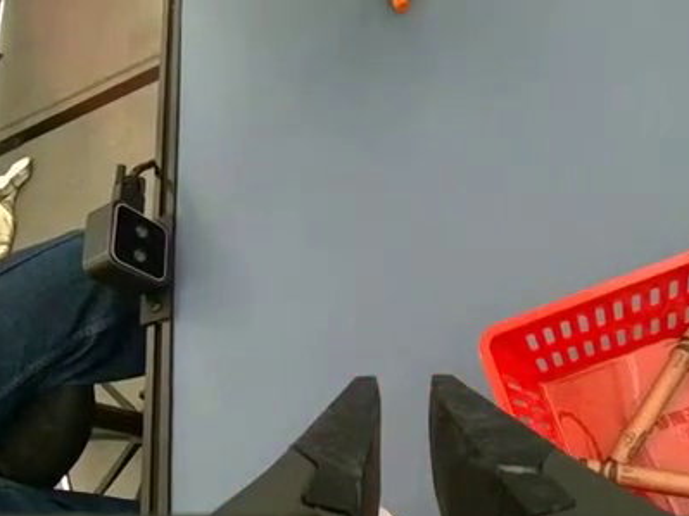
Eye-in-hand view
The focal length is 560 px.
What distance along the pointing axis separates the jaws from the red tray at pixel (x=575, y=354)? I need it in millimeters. 124 mm
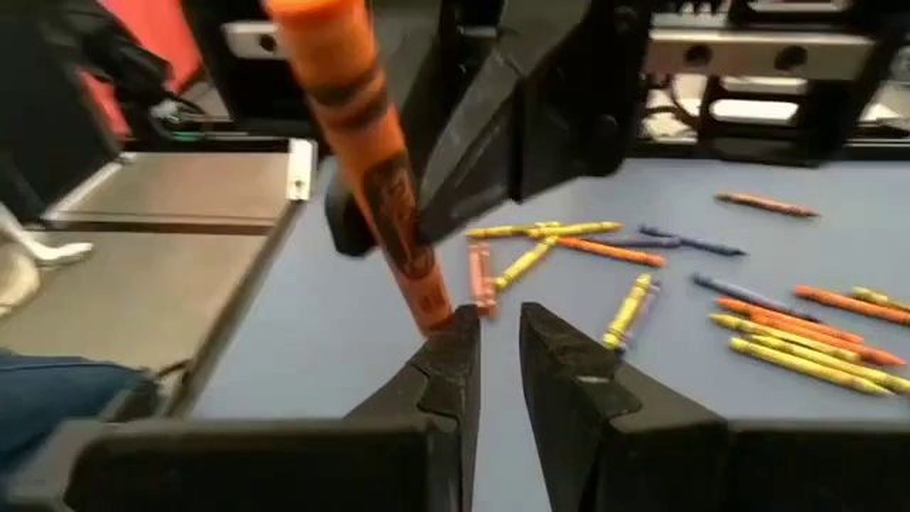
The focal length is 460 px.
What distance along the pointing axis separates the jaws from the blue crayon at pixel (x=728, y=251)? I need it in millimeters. 286 mm
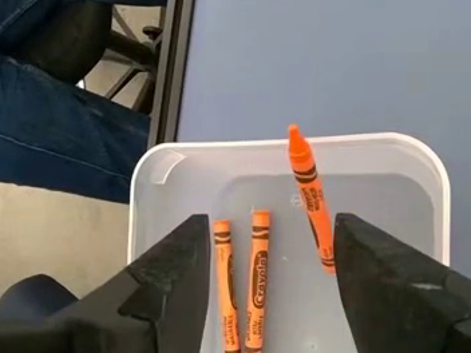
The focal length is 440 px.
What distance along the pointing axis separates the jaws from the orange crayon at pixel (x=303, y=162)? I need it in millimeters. 45 mm
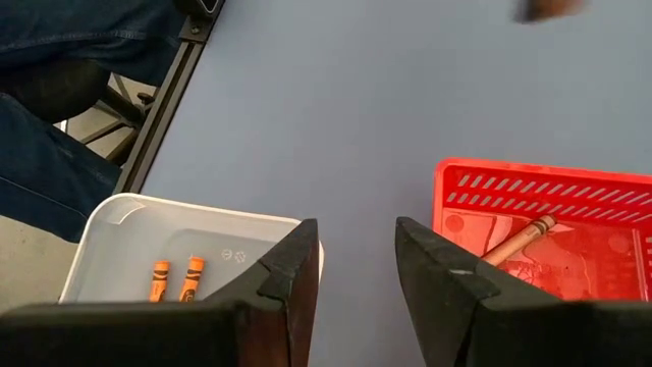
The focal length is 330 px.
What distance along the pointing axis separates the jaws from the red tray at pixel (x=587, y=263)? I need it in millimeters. 79 mm
